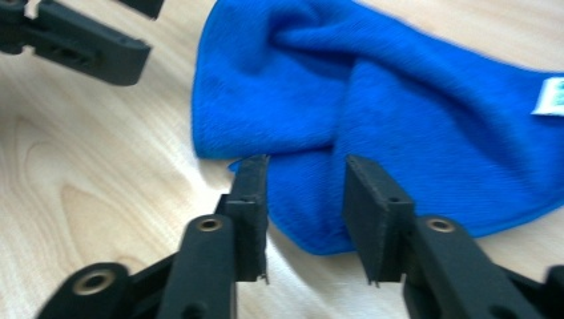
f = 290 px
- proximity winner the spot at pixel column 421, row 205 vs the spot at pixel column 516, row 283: the spot at pixel column 516, row 283
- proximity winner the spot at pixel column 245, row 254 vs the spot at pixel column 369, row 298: the spot at pixel column 245, row 254
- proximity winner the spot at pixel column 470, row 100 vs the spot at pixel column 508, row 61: the spot at pixel column 470, row 100
